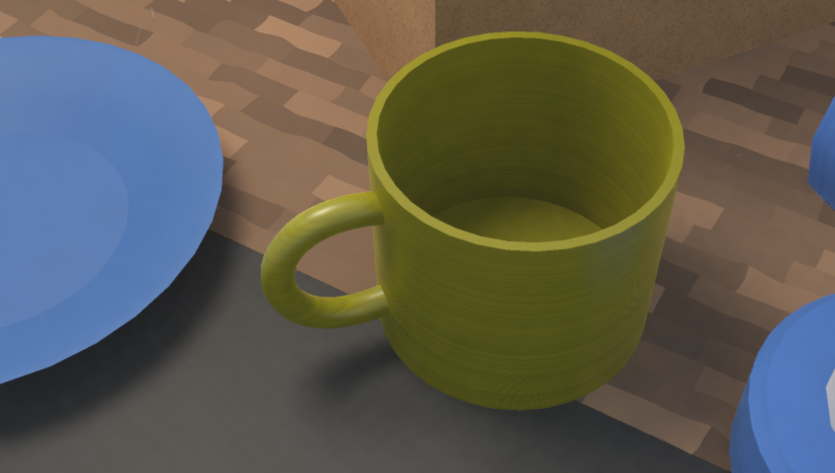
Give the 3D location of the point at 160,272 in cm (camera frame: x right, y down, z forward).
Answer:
(-8.3, 1.2, 35.4)

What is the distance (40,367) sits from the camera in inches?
12.90

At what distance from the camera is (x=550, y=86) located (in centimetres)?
35.3

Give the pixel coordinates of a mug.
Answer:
(508, 177)

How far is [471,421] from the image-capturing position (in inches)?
13.34

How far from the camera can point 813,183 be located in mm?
251

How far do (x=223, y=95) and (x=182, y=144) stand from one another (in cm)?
4.9

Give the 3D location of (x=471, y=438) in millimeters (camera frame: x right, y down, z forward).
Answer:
(16, 62, 335)

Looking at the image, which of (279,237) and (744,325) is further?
(744,325)

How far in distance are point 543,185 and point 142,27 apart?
0.643 feet

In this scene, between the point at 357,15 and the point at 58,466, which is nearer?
the point at 58,466

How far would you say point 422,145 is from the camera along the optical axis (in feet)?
1.18

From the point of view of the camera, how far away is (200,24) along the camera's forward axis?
47.1 cm

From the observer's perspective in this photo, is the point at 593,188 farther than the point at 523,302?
Yes

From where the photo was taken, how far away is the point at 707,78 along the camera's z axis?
442 mm

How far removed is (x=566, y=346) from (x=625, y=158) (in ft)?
0.23

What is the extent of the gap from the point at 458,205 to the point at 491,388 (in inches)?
3.27

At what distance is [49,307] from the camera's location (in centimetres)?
36.5
